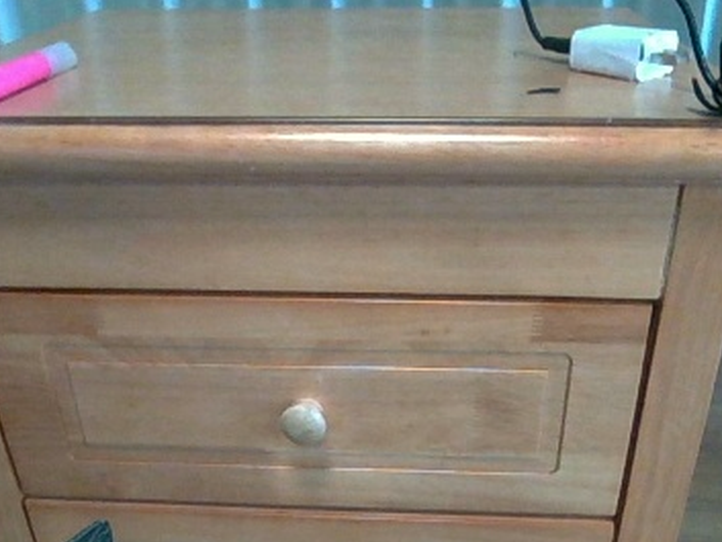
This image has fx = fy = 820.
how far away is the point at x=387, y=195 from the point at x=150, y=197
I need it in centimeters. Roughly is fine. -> approximately 12 centimeters
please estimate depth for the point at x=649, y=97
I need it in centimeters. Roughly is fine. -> approximately 41 centimeters
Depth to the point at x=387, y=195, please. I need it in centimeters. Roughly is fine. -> approximately 40 centimeters
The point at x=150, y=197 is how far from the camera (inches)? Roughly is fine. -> approximately 16 inches
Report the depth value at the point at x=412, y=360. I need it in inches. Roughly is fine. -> approximately 17 inches
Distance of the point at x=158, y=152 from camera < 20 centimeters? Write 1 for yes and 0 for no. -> 0
